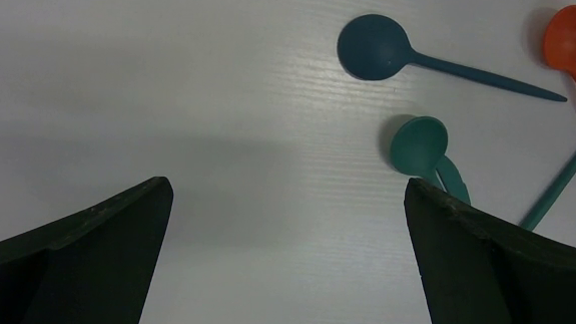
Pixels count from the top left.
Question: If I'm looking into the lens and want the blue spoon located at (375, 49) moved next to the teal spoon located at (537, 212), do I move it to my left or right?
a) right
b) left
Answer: b

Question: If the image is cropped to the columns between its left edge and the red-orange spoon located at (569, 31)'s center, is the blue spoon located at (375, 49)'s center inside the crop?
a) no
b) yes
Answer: b

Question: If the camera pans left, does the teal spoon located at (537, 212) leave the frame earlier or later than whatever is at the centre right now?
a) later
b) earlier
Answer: b

